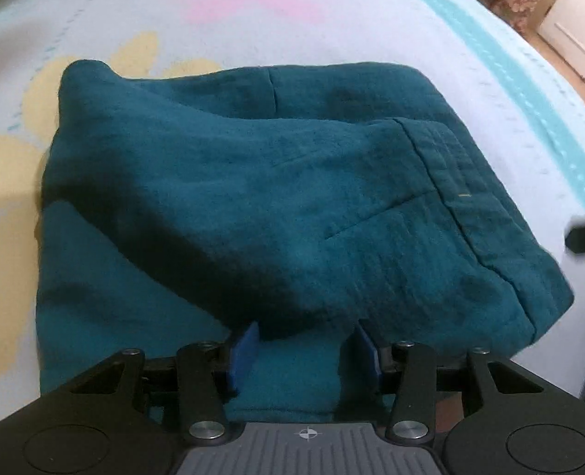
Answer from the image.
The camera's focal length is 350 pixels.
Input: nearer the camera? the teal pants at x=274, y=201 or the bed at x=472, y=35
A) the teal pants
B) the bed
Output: A) the teal pants
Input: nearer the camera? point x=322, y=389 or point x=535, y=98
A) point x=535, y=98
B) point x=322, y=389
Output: B) point x=322, y=389
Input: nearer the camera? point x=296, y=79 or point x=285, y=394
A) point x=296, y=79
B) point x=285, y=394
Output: B) point x=285, y=394
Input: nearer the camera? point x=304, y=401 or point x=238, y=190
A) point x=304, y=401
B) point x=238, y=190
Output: A) point x=304, y=401
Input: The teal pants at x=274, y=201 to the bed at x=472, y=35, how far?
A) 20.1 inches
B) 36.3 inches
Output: A) 20.1 inches
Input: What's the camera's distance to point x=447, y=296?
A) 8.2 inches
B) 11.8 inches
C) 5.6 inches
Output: C) 5.6 inches
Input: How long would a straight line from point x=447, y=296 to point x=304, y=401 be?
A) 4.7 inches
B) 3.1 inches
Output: B) 3.1 inches
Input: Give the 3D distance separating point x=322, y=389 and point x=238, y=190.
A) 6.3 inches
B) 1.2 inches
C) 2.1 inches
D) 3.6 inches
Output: D) 3.6 inches
